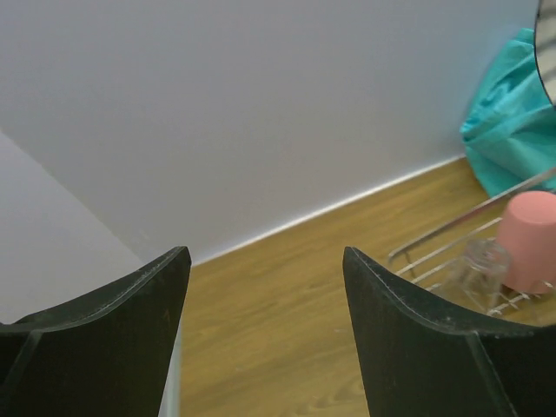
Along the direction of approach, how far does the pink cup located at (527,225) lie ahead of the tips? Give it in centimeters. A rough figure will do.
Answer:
That'd be 13 centimeters.
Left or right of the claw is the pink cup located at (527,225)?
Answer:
Pretty sure it's right.
